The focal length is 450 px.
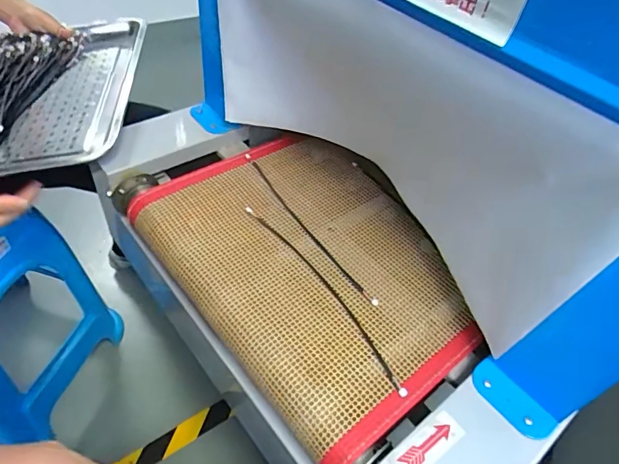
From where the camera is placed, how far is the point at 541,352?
1.252 feet

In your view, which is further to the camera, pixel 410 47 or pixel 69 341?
pixel 69 341

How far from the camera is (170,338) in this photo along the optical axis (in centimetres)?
114.7

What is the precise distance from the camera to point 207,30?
61.6 centimetres

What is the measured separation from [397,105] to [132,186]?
0.347 metres

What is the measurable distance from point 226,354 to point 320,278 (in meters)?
0.130

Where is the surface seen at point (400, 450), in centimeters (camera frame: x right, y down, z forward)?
(7.6, 18.4, 37.9)

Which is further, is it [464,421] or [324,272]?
[324,272]

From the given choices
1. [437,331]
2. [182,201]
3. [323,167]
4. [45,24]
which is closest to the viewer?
[437,331]

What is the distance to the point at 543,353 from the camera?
15.01 inches

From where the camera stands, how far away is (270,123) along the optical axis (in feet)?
1.983

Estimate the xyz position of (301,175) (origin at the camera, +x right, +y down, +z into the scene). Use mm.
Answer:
(-11, -77, 614)

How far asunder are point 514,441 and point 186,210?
425mm

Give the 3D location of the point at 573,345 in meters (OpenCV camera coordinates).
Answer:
(0.210, 0.090, 0.358)

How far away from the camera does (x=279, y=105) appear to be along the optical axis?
58.2cm

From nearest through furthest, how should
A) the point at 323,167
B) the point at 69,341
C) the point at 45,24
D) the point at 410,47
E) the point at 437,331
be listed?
1. the point at 410,47
2. the point at 437,331
3. the point at 323,167
4. the point at 45,24
5. the point at 69,341

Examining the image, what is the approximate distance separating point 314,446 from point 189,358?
2.668ft

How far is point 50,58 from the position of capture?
0.741 metres

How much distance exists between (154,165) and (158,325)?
669 mm

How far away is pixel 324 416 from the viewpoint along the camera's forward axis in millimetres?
406

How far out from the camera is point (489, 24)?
305 mm

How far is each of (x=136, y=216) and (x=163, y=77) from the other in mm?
1308

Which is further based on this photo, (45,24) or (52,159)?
(45,24)
